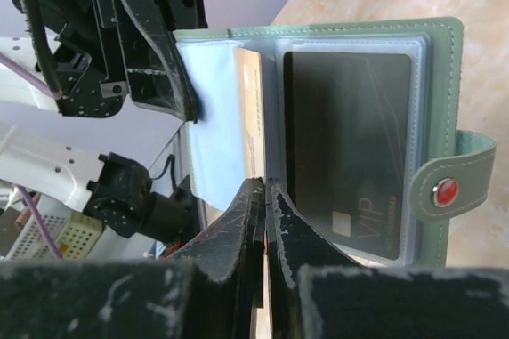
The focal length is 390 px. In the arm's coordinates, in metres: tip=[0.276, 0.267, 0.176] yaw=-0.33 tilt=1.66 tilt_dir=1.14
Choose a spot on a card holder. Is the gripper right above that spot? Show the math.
Card holder: at (448, 180)
Spot straight below the gripper: (470, 308)
Error right in the image ≈ 0.055 m (measured parallel to the ground, though from here the point appears left of the landing spot)
Error up in the image ≈ -0.014 m (measured parallel to the ground, though from here the point appears above the landing spot)
Image right, in the arm's axes = (cos(yaw), sin(yaw)) = (cos(-0.33), sin(-0.33)) = (0.946, -0.324)
Image up, in the arm's axes = (-sin(yaw), cos(yaw)) = (0.324, 0.946)
Move = error right * image right + error up * image up = 0.055 * (0.946, -0.324) + (-0.014) * (0.324, 0.946) = (0.047, -0.031) m
New position = tip + move = (0.276, 0.267) + (0.047, -0.031) = (0.323, 0.236) m
Length of the move = sqrt(0.047^2 + (-0.031)^2) = 0.056 m
Lined up (within 0.02 m)? 0.056 >= 0.02, so no
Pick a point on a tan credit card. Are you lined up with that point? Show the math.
Tan credit card: at (247, 57)
Spot straight below the gripper: (470, 308)
Error right in the image ≈ 0.018 m (measured parallel to the ground, though from here the point appears left of the landing spot)
Error up in the image ≈ 0.042 m
Image right, in the arm's axes = (cos(yaw), sin(yaw)) = (cos(-0.33), sin(-0.33)) = (0.946, -0.324)
Image up, in the arm's axes = (-sin(yaw), cos(yaw)) = (0.324, 0.946)
Move = error right * image right + error up * image up = 0.018 * (0.946, -0.324) + 0.042 * (0.324, 0.946) = (0.031, 0.034) m
New position = tip + move = (0.276, 0.267) + (0.031, 0.034) = (0.307, 0.301) m
Length of the move = sqrt(0.031^2 + 0.034^2) = 0.046 m
Lined up (within 0.02 m)? 0.046 >= 0.02, so no
